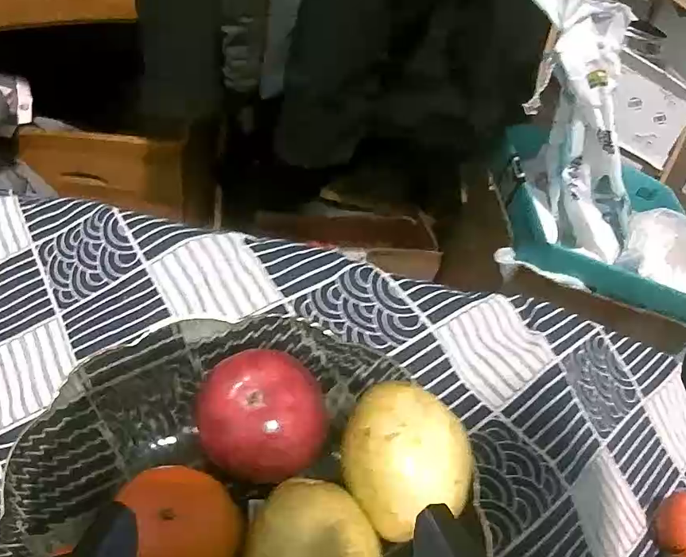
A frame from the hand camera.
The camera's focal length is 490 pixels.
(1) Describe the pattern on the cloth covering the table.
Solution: The cloth has a patchwork of dark blue and white diamonds filled with stripes, wavy lines and overlapping arcs.
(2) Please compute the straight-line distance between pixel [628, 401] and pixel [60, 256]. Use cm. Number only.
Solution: 46.6
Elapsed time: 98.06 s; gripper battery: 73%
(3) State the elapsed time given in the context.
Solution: The elapsed time is 98.06 s.
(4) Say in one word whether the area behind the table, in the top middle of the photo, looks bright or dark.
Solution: Dark
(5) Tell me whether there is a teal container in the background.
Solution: Yes, there is a teal container at the upper right.
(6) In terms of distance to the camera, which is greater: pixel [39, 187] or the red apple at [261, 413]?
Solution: pixel [39, 187]
